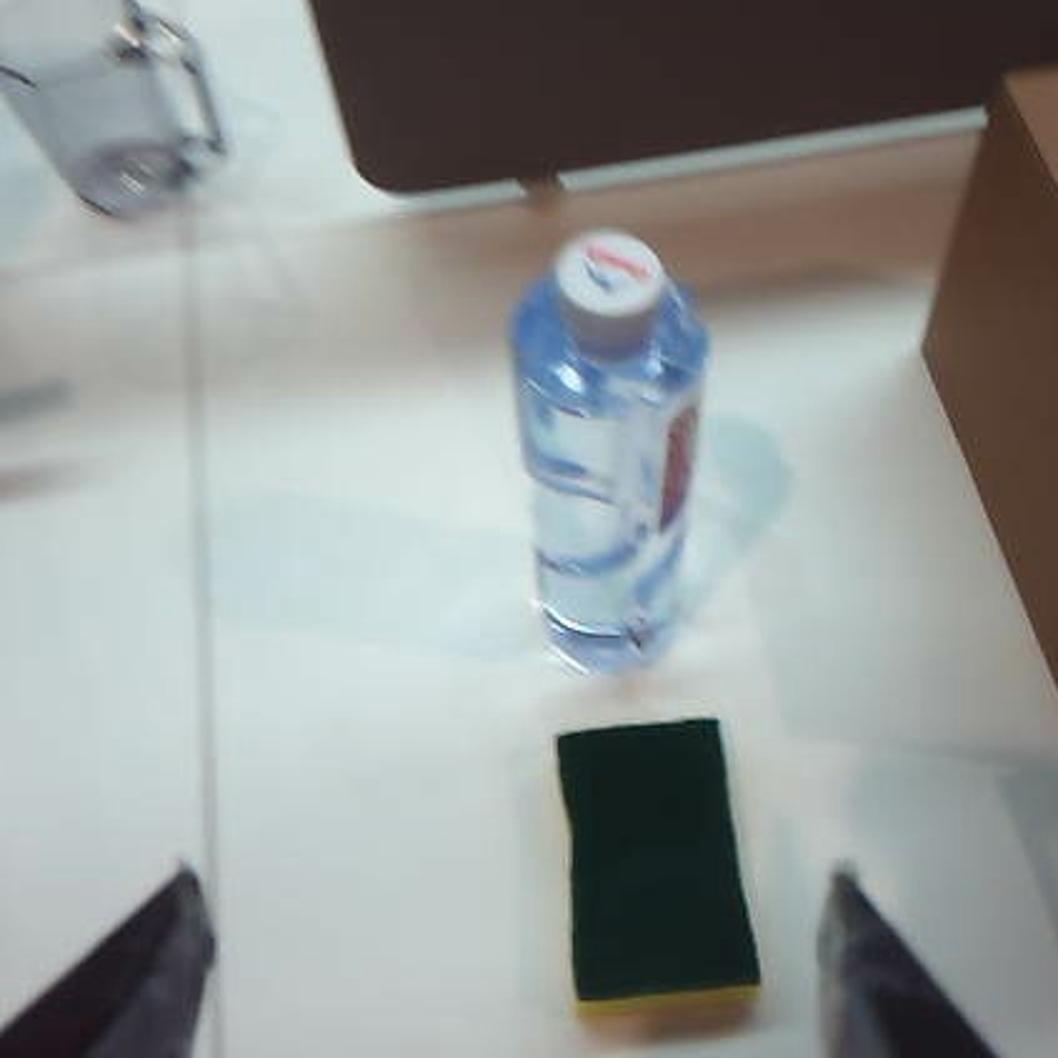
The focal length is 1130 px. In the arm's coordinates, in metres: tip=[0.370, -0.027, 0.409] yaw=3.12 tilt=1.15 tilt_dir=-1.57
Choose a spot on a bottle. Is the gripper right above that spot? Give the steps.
Bottle: at (606, 461)
Spot straight below the gripper: below the image
Gap right in the image ≈ -0.007 m
Gap up in the image ≈ 0.192 m
Image right, in the arm's axes = (cos(yaw), sin(yaw)) = (cos(3.12), sin(3.12)) = (-1.000, 0.022)
Image up, in the arm's axes = (-sin(yaw), cos(yaw)) = (-0.022, -1.000)
Move = gap right × image right + gap up × image up = -0.007 × (-1.000, 0.022) + 0.192 × (-0.022, -1.000) = (0.003, -0.192) m
New position = tip + move = (0.370, -0.027) + (0.003, -0.192) = (0.373, -0.219) m
Length of the move = √(0.003² + (-0.192)²) = 0.192 m
Lined up (within 0.02 m)? 0.192 ≥ 0.02, so no
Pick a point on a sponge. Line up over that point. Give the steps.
Sponge: at (656, 861)
Spot straight below the gripper: below the image
Gap right in the image ≈ 0.006 m
Gap up in the image ≈ 0.117 m
Image right, in the arm's axes = (cos(yaw), sin(yaw)) = (cos(3.12), sin(3.12)) = (-1.000, 0.022)
Image up, in the arm's axes = (-sin(yaw), cos(yaw)) = (-0.022, -1.000)
Move = gap right × image right + gap up × image up = 0.006 × (-1.000, 0.022) + 0.117 × (-0.022, -1.000) = (-0.009, -0.117) m
New position = tip + move = (0.370, -0.027) + (-0.009, -0.117) = (0.361, -0.144) m
Length of the move = √((-0.009)² + (-0.117)²) = 0.117 m
Lined up already (within 0.02 m)? 0.117 ≥ 0.02, so no
